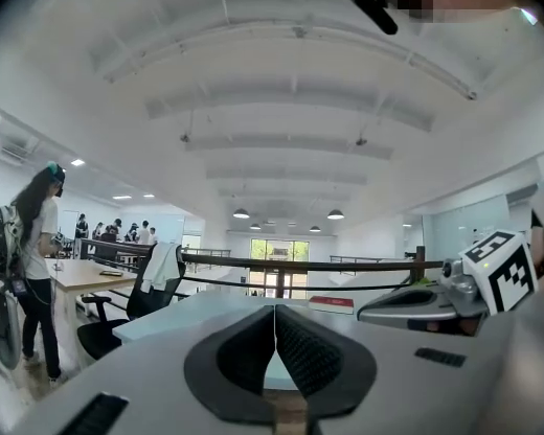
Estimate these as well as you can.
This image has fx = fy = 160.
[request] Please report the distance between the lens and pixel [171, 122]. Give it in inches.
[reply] about 113.8 in
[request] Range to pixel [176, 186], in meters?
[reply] about 4.021 m
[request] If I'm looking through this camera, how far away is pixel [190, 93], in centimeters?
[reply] about 238.0 cm
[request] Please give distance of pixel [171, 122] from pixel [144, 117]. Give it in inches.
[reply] about 22.8 in
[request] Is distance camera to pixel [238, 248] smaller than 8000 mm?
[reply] yes
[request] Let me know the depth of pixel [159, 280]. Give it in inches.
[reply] about 40.1 in
